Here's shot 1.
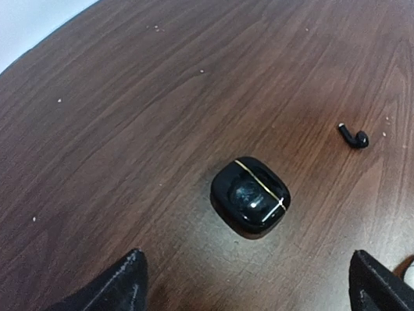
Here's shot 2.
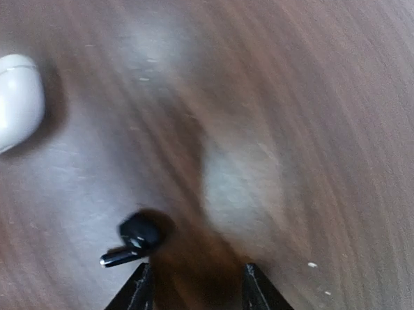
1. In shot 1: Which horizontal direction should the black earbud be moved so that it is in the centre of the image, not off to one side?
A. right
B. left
B
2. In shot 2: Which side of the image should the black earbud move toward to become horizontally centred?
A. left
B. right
B
